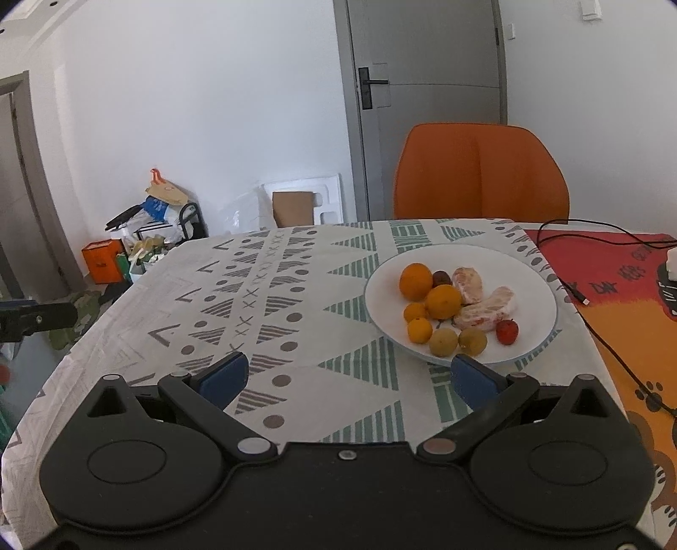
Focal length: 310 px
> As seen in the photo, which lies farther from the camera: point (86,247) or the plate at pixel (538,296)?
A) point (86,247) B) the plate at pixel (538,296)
A) point (86,247)
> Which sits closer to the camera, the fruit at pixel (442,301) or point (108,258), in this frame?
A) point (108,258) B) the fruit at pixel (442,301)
B) the fruit at pixel (442,301)
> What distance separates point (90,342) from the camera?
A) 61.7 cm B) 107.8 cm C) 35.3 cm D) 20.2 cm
C) 35.3 cm
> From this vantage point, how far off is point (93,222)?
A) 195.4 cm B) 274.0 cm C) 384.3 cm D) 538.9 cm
A) 195.4 cm
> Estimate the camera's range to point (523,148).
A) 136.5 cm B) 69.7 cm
B) 69.7 cm
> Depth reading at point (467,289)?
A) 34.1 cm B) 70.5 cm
A) 34.1 cm
